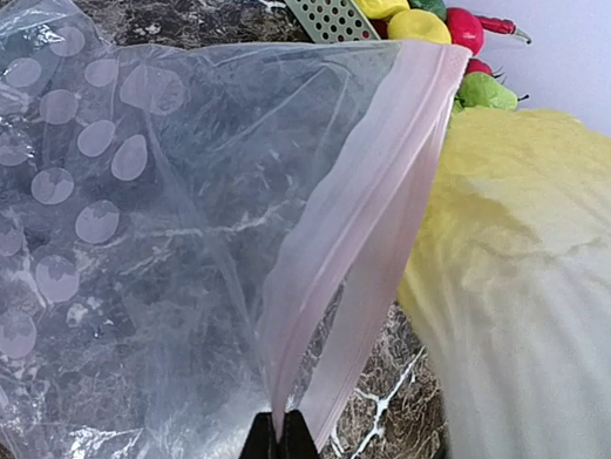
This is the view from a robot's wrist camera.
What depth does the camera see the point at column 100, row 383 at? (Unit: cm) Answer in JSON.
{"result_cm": 23.7}

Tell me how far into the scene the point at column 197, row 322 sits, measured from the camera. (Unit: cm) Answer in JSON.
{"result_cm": 29.2}

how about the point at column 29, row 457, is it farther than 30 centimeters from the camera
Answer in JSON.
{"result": false}

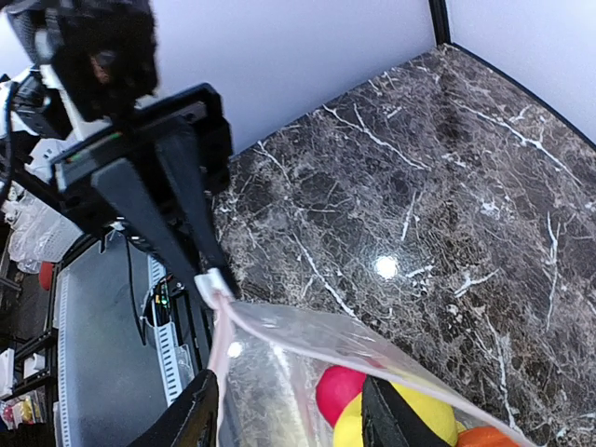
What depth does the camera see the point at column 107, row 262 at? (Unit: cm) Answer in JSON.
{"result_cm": 69.3}

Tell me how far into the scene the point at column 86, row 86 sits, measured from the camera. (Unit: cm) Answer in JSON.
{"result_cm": 8.6}

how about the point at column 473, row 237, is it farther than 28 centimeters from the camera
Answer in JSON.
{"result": true}

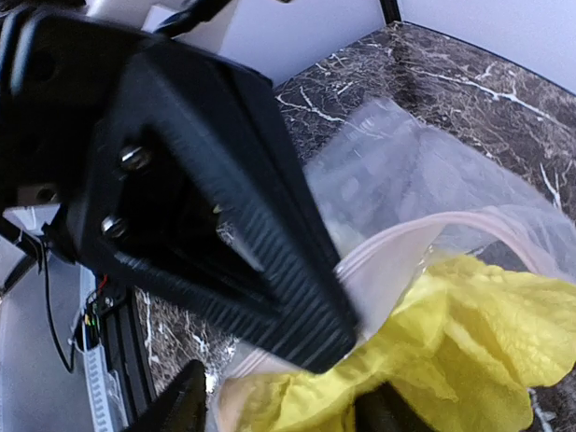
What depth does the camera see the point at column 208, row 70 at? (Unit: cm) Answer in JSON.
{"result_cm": 6.9}

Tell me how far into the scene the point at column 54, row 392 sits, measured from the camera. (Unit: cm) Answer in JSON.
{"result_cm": 36.7}

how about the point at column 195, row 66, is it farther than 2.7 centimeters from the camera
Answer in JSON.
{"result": true}

